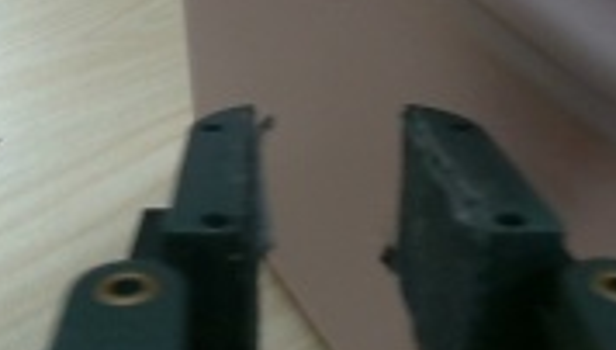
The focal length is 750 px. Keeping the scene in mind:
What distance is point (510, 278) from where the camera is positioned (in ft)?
0.246

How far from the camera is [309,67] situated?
138 mm

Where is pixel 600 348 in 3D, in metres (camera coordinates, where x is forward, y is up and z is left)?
(0.064, -0.014, -0.024)

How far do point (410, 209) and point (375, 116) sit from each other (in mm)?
28

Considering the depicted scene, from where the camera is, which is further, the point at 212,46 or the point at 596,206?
the point at 212,46

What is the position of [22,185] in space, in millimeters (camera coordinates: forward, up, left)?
(235, -3, 91)

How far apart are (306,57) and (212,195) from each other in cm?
6.2

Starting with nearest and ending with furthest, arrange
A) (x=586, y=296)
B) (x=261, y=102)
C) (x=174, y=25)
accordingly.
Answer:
(x=586, y=296), (x=261, y=102), (x=174, y=25)

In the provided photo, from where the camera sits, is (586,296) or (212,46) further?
(212,46)

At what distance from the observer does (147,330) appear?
64 millimetres

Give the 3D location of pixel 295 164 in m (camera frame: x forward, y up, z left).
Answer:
(0.170, 0.003, 0.003)

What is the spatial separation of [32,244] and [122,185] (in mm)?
33

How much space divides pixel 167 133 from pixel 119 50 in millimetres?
50

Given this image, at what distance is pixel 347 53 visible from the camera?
4.62 inches

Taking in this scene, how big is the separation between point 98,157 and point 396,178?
0.486 feet

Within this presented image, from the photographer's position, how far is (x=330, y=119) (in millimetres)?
140

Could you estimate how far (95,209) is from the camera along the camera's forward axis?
23.1 cm

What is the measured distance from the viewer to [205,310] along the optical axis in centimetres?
7.6

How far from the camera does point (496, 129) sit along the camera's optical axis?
0.092m

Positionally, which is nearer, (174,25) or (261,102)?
(261,102)

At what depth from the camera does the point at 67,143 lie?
0.815 ft

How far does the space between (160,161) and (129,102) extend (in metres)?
0.032

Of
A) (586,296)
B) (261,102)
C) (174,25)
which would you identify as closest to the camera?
(586,296)
